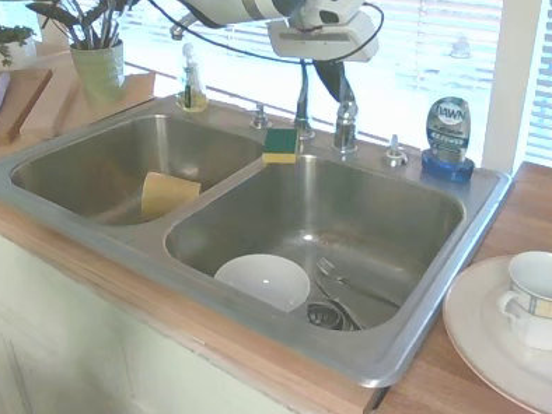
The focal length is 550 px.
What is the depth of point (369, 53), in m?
0.842
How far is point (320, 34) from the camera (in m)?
0.879
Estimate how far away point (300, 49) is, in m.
0.926
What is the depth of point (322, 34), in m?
0.876
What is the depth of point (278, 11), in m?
0.740
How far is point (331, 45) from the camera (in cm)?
87.8
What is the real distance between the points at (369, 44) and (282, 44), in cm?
17.0
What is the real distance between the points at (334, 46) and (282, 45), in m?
0.109
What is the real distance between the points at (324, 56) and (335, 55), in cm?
2.4
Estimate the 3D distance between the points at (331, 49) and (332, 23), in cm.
6.8
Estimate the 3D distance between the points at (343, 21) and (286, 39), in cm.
14.7
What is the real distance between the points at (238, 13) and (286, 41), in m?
0.181
